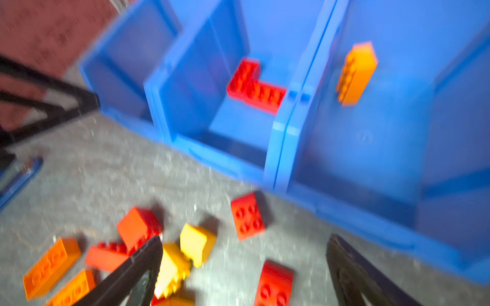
Q: Scanning the photo from top to bottom, which of the yellow lego near column 361, row 61 or the red lego near column 249, row 223 would you reach last?
A: the red lego
Q: To line up the gripper with the yellow lego near column 361, row 61, which way, left or right, should the yellow lego near column 361, row 61 be moved in the camera's view?
A: left
Q: Suppose the orange brick near column 60, row 257 gets bumped rightward in the photo. Does that move it toward the centre?
A: yes
Q: Turned upside down, would this picture show the yellow lego near column 361, row 61 on the gripper's left?
A: yes
Q: Would shifting the gripper to the right, as the camera sees it, shrink its sideways misalignment with the orange brick near column 60, row 257?
A: no
Q: Which side of the photo, top or bottom, should a crop start from so that the yellow lego near column 361, row 61 disappears before the red lego near column 249, row 223?
A: top
